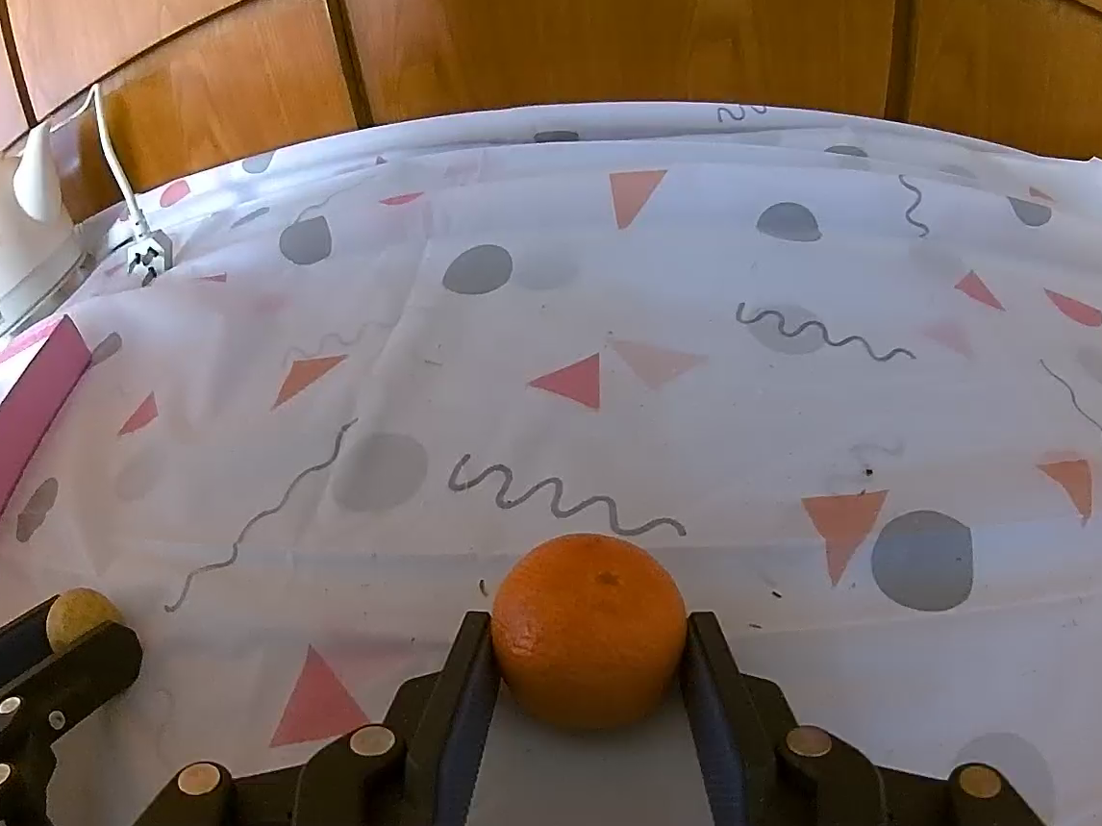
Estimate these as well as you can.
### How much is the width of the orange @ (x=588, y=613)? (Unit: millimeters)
36 mm

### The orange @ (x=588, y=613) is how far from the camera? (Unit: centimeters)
10.1 cm

